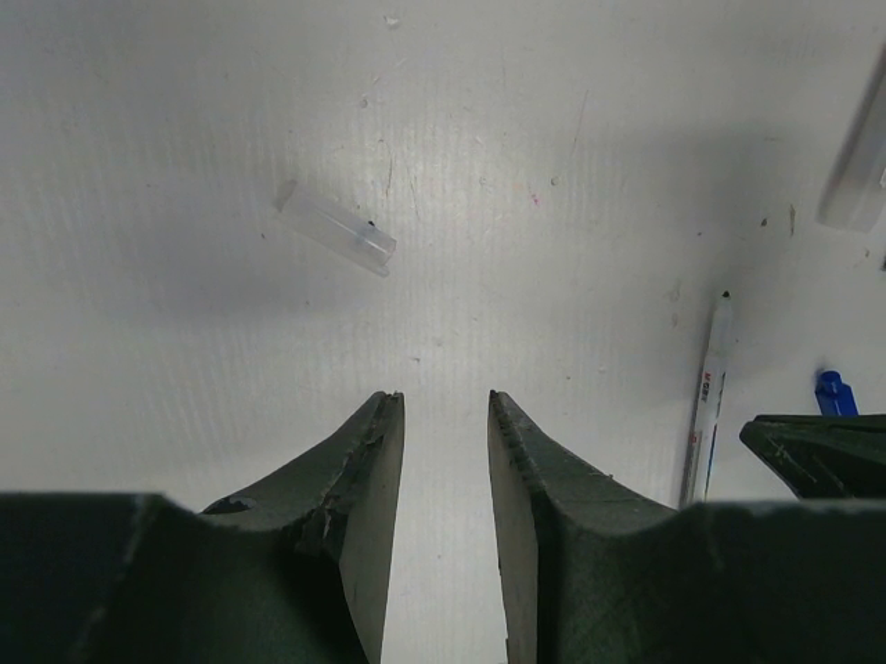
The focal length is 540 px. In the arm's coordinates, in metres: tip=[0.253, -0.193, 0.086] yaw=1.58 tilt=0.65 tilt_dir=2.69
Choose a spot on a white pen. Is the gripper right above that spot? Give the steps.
White pen: at (699, 455)
Spot straight below the gripper: (388, 332)
Error right in the image ~ 0.164 m
Error up in the image ~ -0.083 m
Image right, in the arm's axes = (cos(yaw), sin(yaw)) = (cos(1.58), sin(1.58)) = (-0.009, 1.000)
Image up, in the arm's axes = (-sin(yaw), cos(yaw)) = (-1.000, -0.009)
Move = error right * image right + error up * image up = 0.164 * (-0.009, 1.000) + (-0.083) * (-1.000, -0.009) = (0.082, 0.165) m
Goal = tip + move = (0.253, -0.193) + (0.082, 0.165) = (0.335, -0.028) m
Length of the move = sqrt(0.082**2 + 0.165**2) = 0.184 m
Lined up (within 0.02 m)? 0.184 >= 0.02, so no
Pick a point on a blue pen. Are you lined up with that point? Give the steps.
Blue pen: at (835, 397)
Spot straight below the gripper: (388, 332)
Error right in the image ~ 0.240 m
Error up in the image ~ -0.056 m
Image right, in the arm's axes = (cos(yaw), sin(yaw)) = (cos(1.58), sin(1.58)) = (-0.009, 1.000)
Image up, in the arm's axes = (-sin(yaw), cos(yaw)) = (-1.000, -0.009)
Move = error right * image right + error up * image up = 0.240 * (-0.009, 1.000) + (-0.056) * (-1.000, -0.009) = (0.054, 0.241) m
Goal = tip + move = (0.253, -0.193) + (0.054, 0.241) = (0.307, 0.048) m
Length of the move = sqrt(0.054**2 + 0.241**2) = 0.247 m
Lined up (within 0.02 m)? 0.247 >= 0.02, so no
